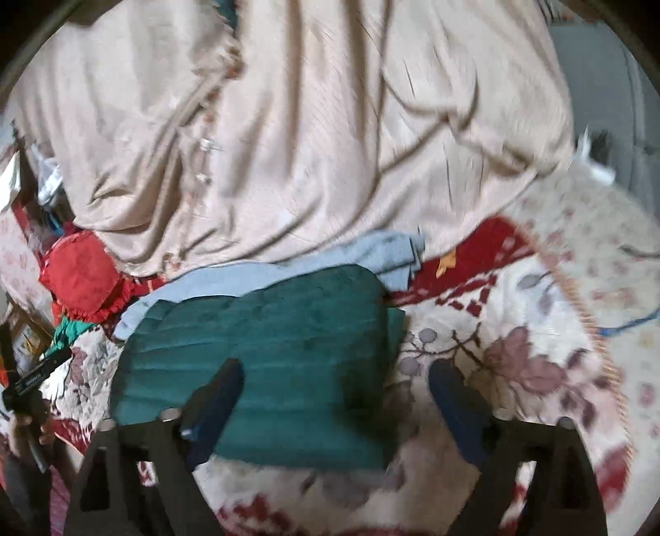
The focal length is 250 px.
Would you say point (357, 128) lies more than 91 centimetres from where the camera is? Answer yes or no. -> no
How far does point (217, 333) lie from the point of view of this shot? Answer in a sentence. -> As far as I can tell, point (217, 333) is 28.8 centimetres from the camera.
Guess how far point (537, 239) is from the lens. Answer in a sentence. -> The camera depth at point (537, 239) is 26.6 centimetres.
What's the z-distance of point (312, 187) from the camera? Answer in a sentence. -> The z-distance from the camera to point (312, 187) is 46.1 centimetres.
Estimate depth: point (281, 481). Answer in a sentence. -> The distance from the camera to point (281, 481) is 20.5 centimetres.
